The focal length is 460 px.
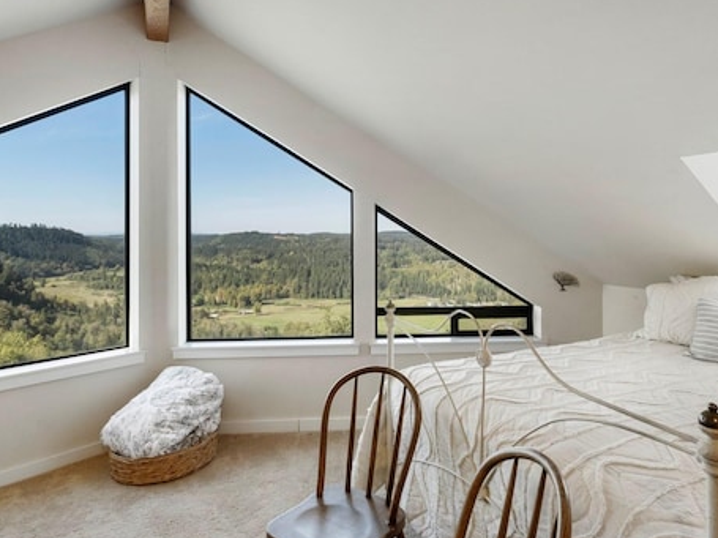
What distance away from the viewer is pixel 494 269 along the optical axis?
133 inches

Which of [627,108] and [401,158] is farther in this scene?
[401,158]

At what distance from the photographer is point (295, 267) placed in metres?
3.35

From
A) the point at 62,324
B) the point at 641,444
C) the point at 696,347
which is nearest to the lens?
the point at 641,444

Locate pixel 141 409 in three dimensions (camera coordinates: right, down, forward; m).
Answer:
(-1.19, 0.77, 2.60)

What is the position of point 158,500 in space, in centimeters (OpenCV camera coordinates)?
(-98, 114, 232)

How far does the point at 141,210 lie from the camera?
2997 mm

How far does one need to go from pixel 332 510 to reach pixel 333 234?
2.10 meters

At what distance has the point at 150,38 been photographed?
2.98m

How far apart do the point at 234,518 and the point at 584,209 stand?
96.6 inches

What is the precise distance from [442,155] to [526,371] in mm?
1505

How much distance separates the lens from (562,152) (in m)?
2.24

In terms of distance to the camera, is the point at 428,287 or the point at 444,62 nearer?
the point at 444,62

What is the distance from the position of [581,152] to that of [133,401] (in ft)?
9.03

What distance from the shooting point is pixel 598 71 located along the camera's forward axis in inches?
65.2

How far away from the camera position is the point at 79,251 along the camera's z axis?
2926mm

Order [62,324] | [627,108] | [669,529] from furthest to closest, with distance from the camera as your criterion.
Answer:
[62,324]
[627,108]
[669,529]

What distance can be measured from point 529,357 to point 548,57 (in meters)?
1.33

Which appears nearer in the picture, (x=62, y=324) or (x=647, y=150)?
(x=647, y=150)

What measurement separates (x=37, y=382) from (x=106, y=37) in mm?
2069

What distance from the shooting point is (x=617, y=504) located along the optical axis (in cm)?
103

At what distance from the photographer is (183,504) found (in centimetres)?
229

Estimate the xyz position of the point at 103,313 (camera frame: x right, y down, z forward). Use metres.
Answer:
(-1.61, 0.28, 2.98)
